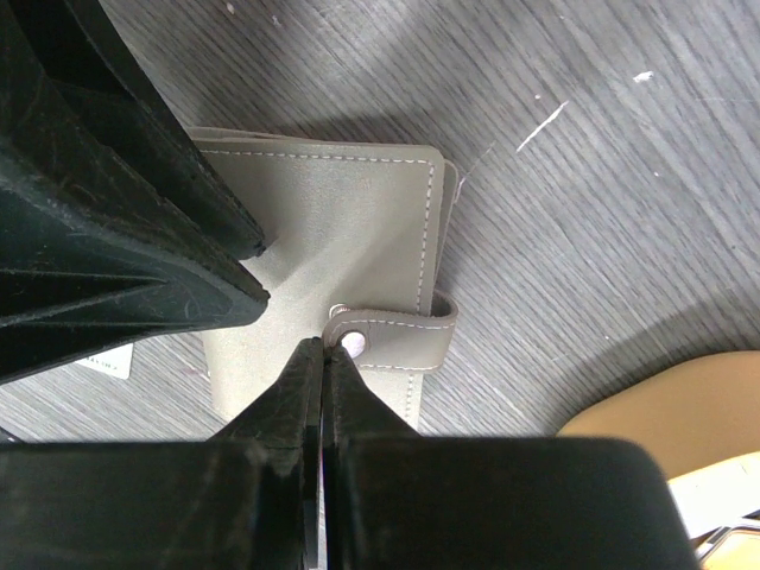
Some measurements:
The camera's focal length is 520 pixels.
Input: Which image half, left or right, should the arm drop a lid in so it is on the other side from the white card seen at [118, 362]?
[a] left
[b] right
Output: [b]
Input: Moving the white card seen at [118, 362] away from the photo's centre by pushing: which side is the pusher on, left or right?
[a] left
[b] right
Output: [b]
